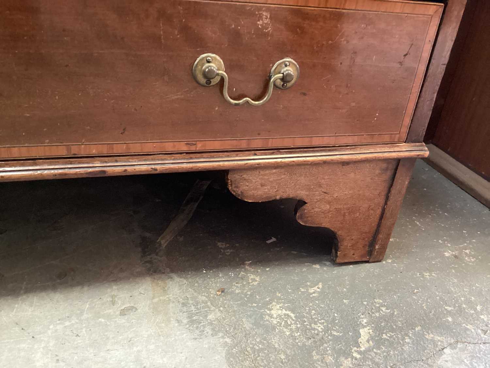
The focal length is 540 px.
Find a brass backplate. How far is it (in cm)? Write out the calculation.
Pixel: (202, 64)
Edge pixels: (198, 83), (215, 54)
Size in the image = √((215 - 198)² + (83 - 54)²) = 34 px
Actual size ≈ 3.8 cm
Depth = focal length · actual size / size in the image = 540 · 3.8 / 34 = 60.4 cm
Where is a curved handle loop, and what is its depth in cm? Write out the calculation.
Pixel: (216, 72)
Edge pixels: (192, 72), (297, 80)
Size in the image = √((297 - 192)² + (80 - 72)²) = 105 px
Actual size ≈ 12.2 cm
Depth = focal length · actual size / size in the image = 540 · 12.2 / 105 = 62.7 cm
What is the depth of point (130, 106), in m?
0.618
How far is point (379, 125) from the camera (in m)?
0.713
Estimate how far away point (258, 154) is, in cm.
68.9
